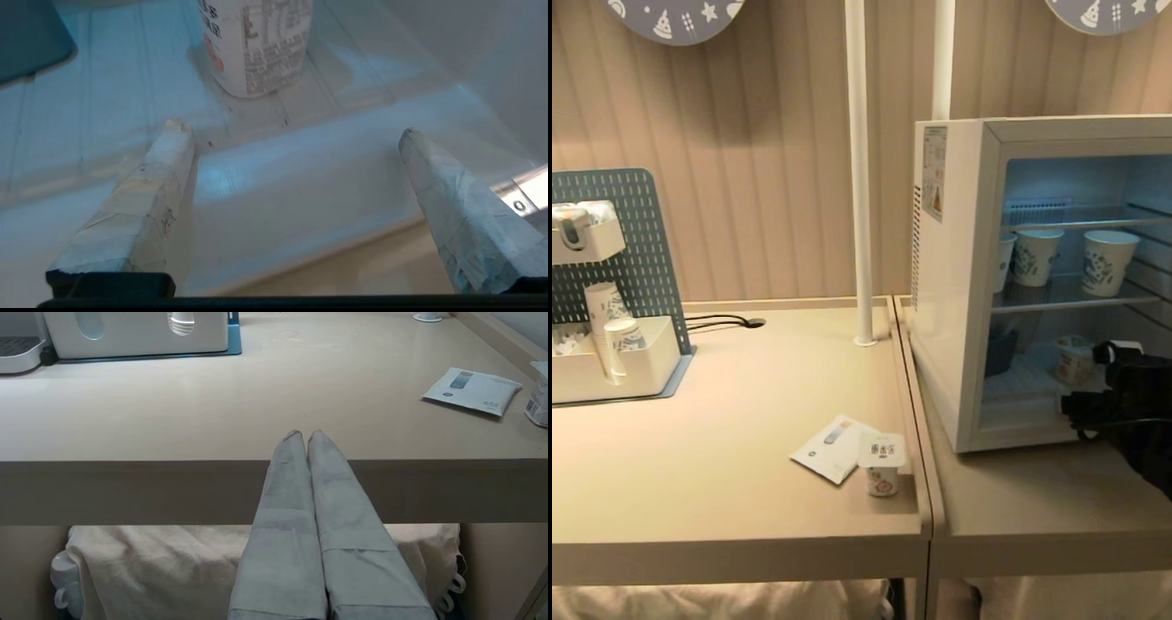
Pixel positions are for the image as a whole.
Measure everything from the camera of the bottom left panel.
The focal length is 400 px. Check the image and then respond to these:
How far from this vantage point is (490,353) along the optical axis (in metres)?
0.651

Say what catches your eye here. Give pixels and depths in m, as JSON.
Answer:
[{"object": "beige table", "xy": [186, 406], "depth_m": 0.507}]

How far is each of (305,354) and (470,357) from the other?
264 millimetres

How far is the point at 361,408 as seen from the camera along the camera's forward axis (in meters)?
0.501

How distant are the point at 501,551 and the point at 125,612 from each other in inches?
25.94

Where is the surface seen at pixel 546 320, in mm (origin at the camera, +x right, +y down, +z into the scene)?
(418, -223, 613)

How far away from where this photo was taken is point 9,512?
46.5cm

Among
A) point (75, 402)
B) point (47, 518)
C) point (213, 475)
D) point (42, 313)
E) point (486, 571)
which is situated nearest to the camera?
point (213, 475)

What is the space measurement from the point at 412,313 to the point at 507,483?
51.2cm

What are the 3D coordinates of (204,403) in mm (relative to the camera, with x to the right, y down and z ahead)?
(-90, -79, 513)

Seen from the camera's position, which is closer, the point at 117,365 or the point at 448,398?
the point at 448,398

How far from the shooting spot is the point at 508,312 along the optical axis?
69.8cm

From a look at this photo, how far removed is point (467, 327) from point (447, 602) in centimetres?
52.1

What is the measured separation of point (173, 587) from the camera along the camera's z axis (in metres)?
0.722

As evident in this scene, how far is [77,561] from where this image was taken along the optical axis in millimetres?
704

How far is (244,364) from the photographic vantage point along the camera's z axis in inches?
24.36

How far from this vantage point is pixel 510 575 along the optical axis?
623mm

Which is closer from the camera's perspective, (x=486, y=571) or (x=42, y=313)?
(x=42, y=313)
